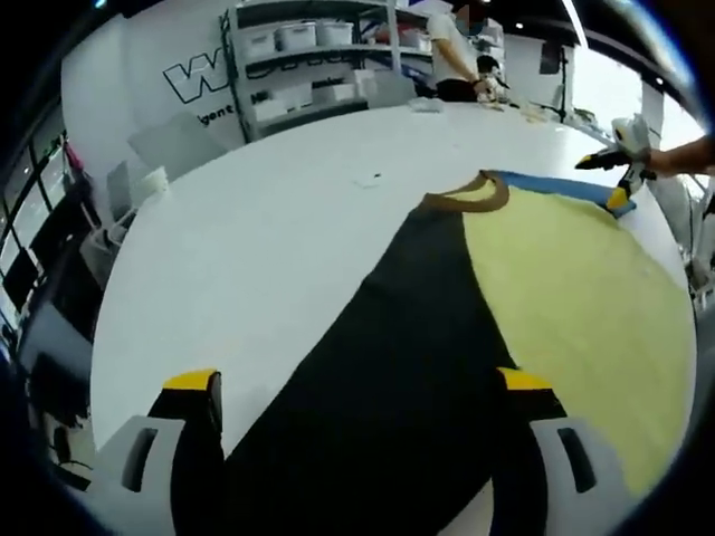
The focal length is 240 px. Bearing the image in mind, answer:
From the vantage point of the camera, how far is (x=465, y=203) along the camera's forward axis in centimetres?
23.5

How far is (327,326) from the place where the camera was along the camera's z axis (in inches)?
6.20

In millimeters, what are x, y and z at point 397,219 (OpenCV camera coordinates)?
(36, -49, 237)

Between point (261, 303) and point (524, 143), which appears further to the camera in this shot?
point (524, 143)

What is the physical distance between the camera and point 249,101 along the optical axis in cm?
167.5

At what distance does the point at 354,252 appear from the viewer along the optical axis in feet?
0.681

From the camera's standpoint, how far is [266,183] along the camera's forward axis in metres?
0.351

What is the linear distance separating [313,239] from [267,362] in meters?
0.126

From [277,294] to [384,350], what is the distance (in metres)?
0.097

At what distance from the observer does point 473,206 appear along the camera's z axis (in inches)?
9.15

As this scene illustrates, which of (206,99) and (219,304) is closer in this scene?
(219,304)

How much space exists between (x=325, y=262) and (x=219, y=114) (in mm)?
2366

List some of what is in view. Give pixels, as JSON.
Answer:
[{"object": "garment", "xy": [581, 279]}]

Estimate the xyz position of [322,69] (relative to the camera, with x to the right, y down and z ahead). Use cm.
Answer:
(-42.9, -213.6, 188.7)

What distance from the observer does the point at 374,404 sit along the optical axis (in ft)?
0.363

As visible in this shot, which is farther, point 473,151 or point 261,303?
point 473,151

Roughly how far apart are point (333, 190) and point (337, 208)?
0.050 m

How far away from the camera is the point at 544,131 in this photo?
646 mm
